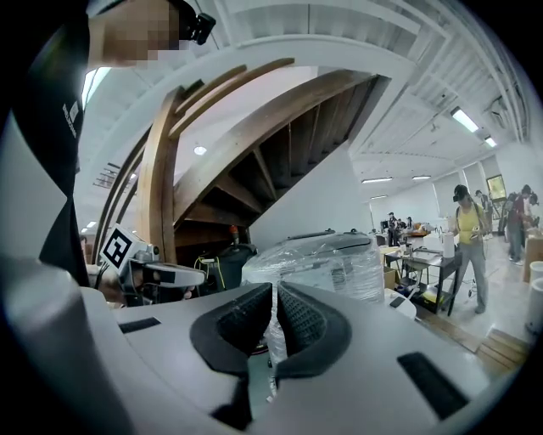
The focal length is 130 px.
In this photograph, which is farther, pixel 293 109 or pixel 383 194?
pixel 383 194

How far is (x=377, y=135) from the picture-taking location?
158.8 cm

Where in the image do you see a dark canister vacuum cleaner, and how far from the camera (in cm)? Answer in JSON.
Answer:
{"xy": [231, 254], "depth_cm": 107.1}

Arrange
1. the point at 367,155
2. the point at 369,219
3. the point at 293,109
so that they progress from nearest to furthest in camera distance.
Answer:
1. the point at 293,109
2. the point at 369,219
3. the point at 367,155

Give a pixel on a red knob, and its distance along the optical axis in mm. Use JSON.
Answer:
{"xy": [233, 229], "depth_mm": 1163}

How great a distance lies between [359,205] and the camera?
1.824m

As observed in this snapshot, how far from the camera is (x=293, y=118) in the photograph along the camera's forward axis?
24.39 inches

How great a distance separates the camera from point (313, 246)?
0.560 m

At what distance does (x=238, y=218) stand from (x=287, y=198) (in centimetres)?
79.9

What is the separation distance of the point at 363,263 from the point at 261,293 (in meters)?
0.588

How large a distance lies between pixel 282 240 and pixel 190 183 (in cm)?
146.7

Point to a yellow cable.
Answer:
[221, 275]

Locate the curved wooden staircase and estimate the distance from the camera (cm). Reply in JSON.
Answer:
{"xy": [263, 126], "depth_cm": 60.2}

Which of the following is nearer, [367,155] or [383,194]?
[367,155]

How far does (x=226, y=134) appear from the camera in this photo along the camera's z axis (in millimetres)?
623

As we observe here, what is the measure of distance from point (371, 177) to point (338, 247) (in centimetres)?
347.1

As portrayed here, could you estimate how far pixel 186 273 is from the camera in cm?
17.8

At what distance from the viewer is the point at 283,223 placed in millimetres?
1882

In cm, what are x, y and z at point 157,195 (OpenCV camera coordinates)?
(-59.5, -11.8, 52.0)

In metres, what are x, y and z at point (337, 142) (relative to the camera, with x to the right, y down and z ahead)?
(1.052, -1.252, 1.781)

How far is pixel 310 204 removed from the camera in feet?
6.144
